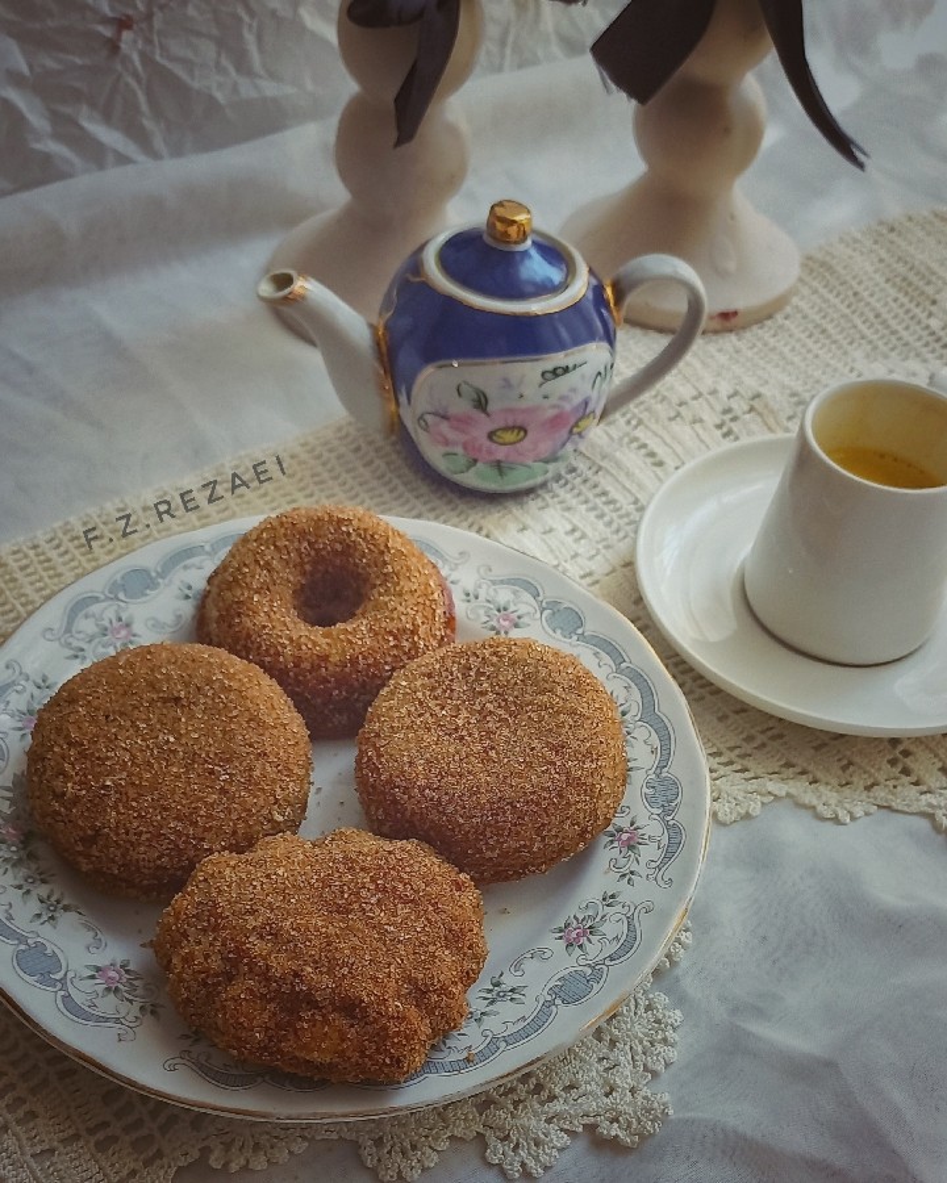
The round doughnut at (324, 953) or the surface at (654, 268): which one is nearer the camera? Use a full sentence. Measured from the camera, the closer of the round doughnut at (324, 953) and the surface at (654, 268) is the round doughnut at (324, 953).
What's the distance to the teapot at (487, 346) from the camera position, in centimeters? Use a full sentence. Relative to the camera, the teapot at (487, 346) sits at a depth of 60.0cm.
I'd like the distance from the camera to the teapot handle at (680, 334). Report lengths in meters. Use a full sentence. The estimated depth of the teapot handle at (680, 334) from the camera is 0.655m.
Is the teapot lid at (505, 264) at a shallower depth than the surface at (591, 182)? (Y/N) Y.
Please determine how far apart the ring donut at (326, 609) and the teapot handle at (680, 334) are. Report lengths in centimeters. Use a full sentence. Going straight from the ring donut at (326, 609) to the teapot handle at (680, 334) covers 17.1cm.
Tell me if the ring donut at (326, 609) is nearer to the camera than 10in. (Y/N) N.
